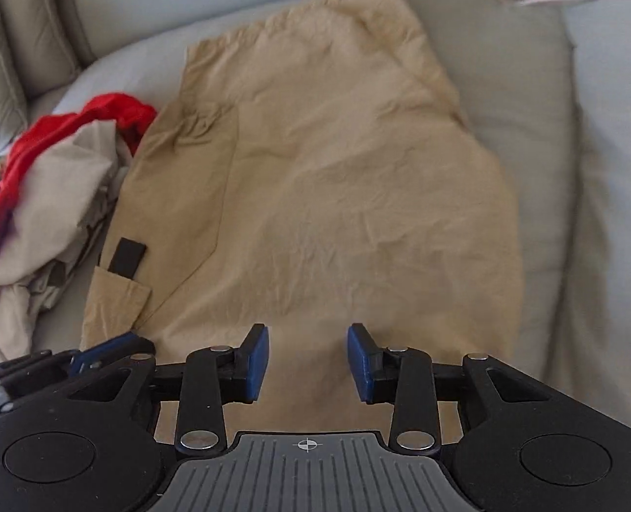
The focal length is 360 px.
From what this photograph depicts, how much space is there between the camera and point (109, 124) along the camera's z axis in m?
0.317

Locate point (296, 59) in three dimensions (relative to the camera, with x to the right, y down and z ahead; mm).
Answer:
(-18, -186, 309)

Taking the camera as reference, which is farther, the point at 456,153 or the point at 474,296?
the point at 456,153

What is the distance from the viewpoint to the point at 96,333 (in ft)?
0.754

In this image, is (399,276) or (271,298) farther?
(271,298)

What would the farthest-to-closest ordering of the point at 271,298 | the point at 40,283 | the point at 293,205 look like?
the point at 40,283, the point at 293,205, the point at 271,298

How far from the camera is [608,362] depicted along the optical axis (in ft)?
0.417

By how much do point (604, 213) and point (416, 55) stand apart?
0.176 meters

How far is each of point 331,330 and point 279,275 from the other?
4.8 centimetres

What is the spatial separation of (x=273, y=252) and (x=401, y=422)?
0.528ft

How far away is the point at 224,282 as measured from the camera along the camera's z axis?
219mm

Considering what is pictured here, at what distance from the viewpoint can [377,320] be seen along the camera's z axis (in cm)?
16.7

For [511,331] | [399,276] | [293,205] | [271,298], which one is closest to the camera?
[511,331]

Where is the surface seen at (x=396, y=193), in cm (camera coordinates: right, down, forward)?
(4.4, -3.4, 19.6)

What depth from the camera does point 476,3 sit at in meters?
0.263

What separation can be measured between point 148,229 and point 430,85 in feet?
0.759

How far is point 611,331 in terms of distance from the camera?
5.19 inches

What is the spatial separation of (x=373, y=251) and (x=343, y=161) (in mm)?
70

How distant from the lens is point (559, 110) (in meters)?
0.208

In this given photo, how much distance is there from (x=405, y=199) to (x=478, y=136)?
0.083 meters

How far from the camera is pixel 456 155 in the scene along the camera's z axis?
19.3 cm

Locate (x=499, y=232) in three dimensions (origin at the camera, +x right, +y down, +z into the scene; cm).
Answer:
(9.1, -1.1, 16.5)

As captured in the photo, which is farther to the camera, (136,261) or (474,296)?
(136,261)
